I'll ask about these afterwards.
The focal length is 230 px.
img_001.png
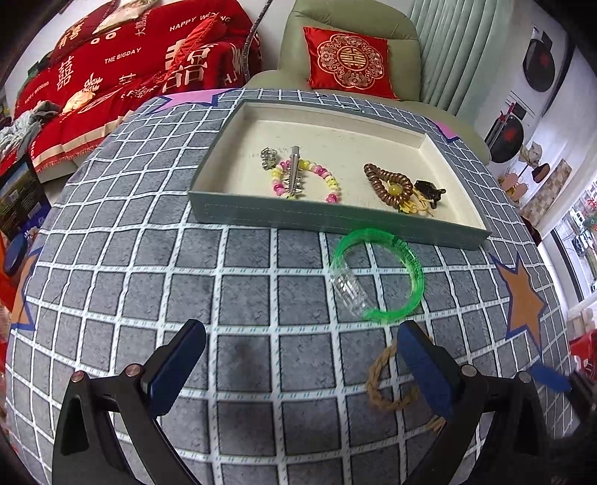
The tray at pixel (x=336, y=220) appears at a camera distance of 17.5 centimeters.
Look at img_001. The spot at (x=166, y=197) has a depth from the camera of 19.0 centimeters.
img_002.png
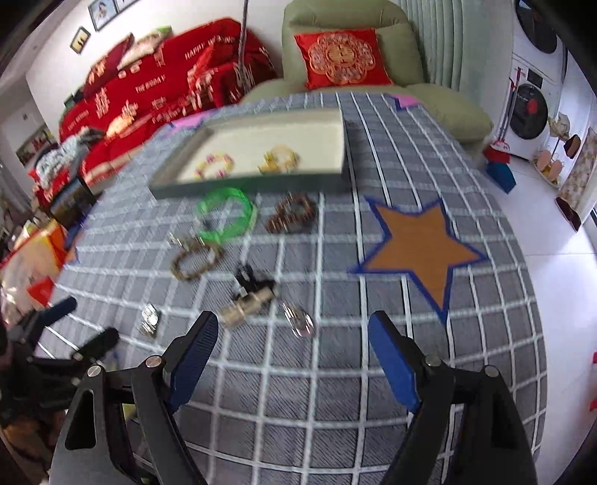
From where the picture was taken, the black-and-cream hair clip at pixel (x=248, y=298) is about 20.1 centimeters away.
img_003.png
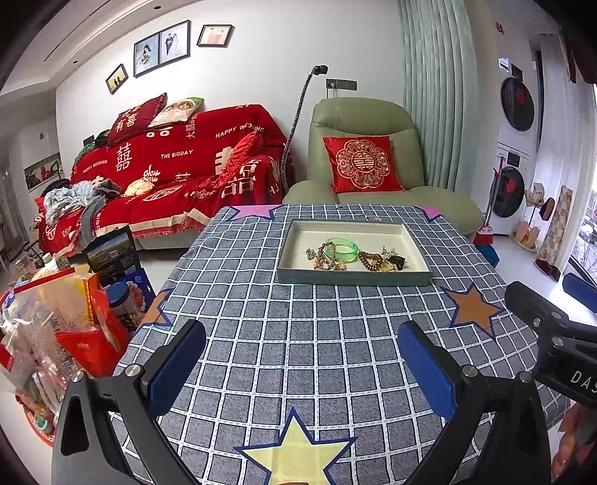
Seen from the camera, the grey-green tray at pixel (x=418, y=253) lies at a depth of 44.5 centimeters.
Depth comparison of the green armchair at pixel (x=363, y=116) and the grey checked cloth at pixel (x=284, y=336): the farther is the green armchair.
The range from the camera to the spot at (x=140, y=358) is 26.5 centimeters.
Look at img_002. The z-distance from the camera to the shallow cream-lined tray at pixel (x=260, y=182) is 26.4 centimeters.
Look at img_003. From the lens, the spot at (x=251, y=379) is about 26.2 centimeters away.
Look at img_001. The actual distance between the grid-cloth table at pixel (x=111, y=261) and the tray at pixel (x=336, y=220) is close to 19.2 centimeters.
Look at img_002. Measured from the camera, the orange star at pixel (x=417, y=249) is 20.5 centimeters away.
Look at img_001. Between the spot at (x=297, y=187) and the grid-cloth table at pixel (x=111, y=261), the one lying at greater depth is the spot at (x=297, y=187).
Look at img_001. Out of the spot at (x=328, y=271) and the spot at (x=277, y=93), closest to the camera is the spot at (x=328, y=271).
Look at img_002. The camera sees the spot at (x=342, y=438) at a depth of 12.7 centimeters.
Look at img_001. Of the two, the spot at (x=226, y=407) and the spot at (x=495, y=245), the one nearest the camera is the spot at (x=226, y=407).
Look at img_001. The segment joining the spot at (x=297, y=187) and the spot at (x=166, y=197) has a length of 12.8 centimeters.
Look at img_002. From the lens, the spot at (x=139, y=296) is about 22.6 centimeters away.
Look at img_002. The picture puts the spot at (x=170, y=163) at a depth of 33.6 centimeters.
